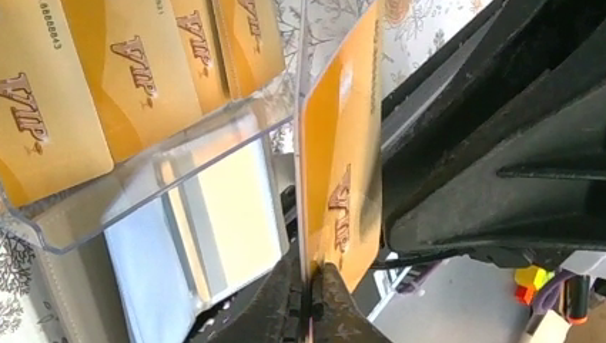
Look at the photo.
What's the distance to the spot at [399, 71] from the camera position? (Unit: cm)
48.0
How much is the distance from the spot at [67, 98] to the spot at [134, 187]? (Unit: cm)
5.1
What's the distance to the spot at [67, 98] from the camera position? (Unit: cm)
25.2
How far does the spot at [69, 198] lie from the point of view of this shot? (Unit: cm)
26.2
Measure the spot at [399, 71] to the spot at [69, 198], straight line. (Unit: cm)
29.4
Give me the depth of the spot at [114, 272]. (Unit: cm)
26.4
